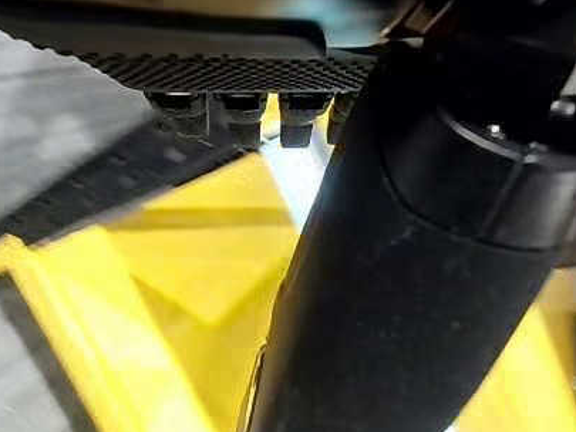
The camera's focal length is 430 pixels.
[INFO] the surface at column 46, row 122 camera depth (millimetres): 672
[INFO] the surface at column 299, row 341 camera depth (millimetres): 67
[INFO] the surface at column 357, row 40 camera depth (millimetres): 62
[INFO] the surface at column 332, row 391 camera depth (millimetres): 69
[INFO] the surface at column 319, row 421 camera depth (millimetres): 73
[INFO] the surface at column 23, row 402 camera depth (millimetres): 562
